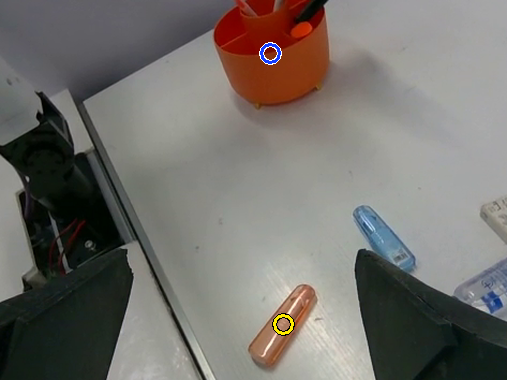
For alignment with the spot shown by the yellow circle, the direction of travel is right.
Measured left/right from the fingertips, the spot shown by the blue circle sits 1.8 centimeters to the right.
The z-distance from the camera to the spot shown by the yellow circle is 38.4 centimeters.
